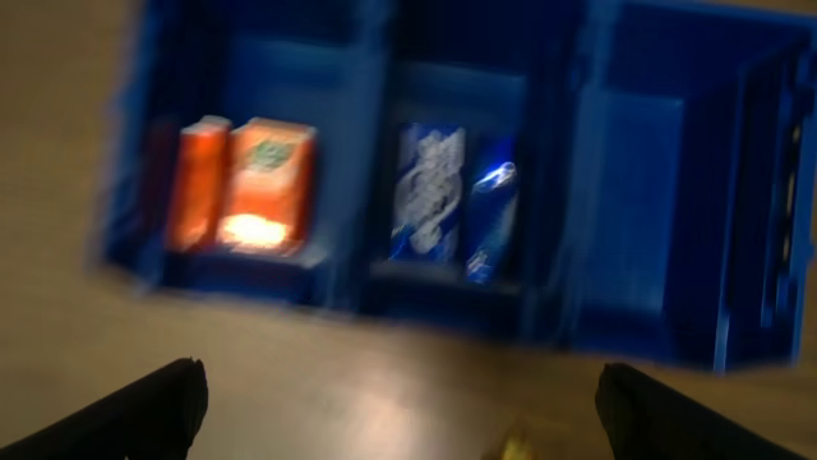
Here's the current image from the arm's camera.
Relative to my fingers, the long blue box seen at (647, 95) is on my right.
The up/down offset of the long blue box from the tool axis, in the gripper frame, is 2.7 centimeters up.
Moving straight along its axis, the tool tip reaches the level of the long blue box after 20.2 centimeters.
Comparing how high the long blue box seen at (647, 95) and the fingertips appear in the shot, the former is higher.
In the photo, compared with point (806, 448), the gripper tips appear higher.
